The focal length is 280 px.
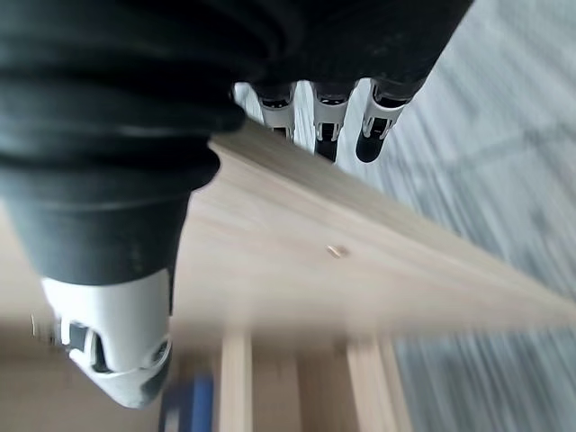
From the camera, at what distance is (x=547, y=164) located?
0.60m

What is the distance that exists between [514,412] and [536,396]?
5.5cm

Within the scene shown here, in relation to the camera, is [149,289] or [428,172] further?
[428,172]

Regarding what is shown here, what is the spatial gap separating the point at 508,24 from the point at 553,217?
0.54 meters

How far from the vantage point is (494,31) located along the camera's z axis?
29.62 inches

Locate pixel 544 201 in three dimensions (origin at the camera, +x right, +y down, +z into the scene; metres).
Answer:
(0.563, -0.064, 0.593)

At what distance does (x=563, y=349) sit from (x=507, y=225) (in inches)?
10.19

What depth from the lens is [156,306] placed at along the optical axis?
6.8 cm

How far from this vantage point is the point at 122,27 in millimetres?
38

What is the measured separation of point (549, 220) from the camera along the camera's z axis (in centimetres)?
57.8

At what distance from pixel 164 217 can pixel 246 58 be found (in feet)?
0.12

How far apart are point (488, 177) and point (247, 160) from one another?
792mm

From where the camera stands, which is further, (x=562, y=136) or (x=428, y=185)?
(x=428, y=185)

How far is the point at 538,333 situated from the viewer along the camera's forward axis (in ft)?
1.84

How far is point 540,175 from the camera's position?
0.61 meters

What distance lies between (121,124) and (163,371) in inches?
2.82

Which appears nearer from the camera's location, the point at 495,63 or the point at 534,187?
the point at 534,187

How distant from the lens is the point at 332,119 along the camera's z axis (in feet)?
0.45

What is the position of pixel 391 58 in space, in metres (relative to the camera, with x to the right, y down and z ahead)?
(0.029, -0.043, 0.070)

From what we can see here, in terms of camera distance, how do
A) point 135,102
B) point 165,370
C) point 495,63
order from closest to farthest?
point 135,102, point 165,370, point 495,63

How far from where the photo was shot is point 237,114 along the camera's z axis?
0.201 feet

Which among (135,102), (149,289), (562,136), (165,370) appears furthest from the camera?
(562,136)

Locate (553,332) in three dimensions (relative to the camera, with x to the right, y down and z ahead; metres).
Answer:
(0.537, 0.195, 0.543)
